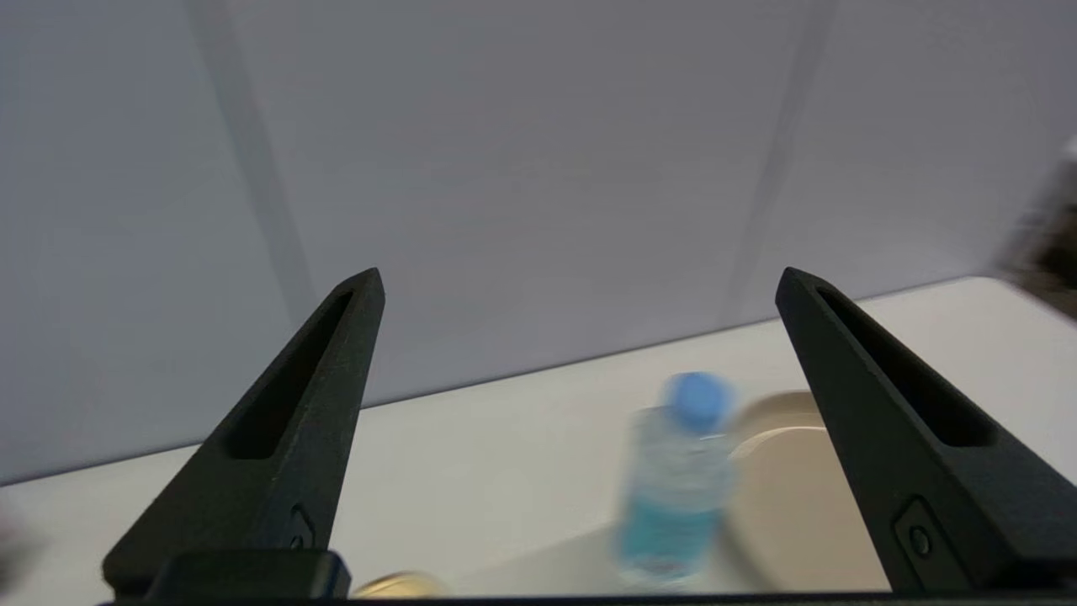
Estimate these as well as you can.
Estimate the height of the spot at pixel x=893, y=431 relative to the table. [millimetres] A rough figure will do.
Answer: about 324 mm
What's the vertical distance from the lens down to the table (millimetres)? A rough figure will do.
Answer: about 390 mm
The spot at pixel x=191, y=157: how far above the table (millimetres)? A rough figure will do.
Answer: about 253 mm
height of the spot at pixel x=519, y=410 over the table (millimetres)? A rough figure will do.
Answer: about 0 mm
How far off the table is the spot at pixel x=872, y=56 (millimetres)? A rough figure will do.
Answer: about 284 mm
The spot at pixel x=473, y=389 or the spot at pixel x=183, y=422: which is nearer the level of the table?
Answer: the spot at pixel x=473, y=389
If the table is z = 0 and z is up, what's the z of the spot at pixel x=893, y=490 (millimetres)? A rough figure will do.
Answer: about 317 mm
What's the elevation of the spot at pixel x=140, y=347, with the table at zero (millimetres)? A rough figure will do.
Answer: about 116 mm
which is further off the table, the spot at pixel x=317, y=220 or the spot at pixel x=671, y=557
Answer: the spot at pixel x=317, y=220
